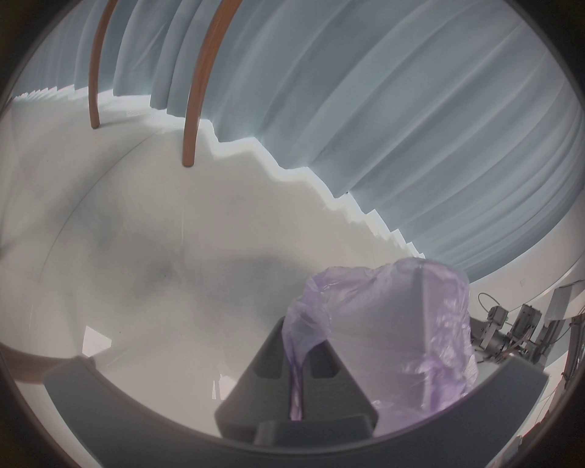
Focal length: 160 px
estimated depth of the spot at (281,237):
14.4 in
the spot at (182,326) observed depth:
7.0 in
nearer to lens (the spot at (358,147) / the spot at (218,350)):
The spot at (218,350)
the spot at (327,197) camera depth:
22.4 in
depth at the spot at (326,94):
11.4 in
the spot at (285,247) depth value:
14.1 in
